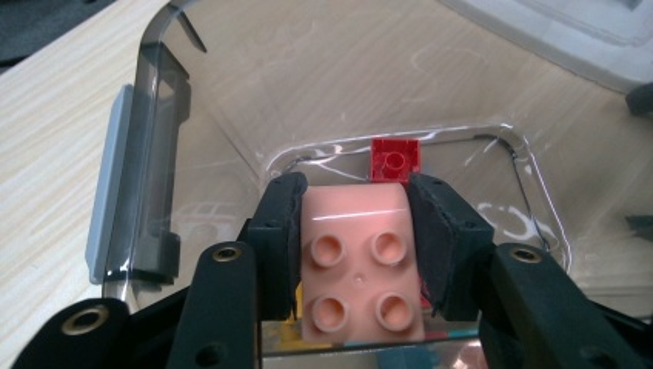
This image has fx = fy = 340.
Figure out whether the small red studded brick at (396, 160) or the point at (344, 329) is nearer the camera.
point at (344, 329)
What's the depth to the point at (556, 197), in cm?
23.1
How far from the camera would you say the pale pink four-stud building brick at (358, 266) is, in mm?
88
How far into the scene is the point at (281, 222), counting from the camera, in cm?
7.5
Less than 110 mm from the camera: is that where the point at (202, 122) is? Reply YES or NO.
NO.
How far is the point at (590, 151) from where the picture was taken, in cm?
24.1
